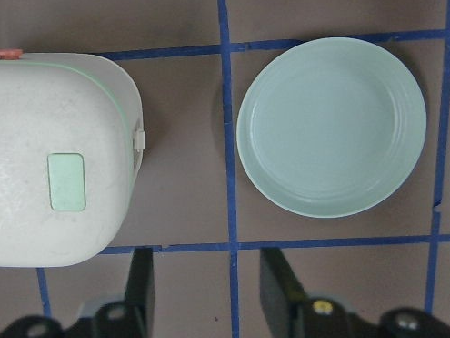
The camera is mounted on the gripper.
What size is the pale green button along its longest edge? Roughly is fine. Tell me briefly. My estimate is 4 cm.
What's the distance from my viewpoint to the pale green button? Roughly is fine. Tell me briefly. It's 30 cm away.
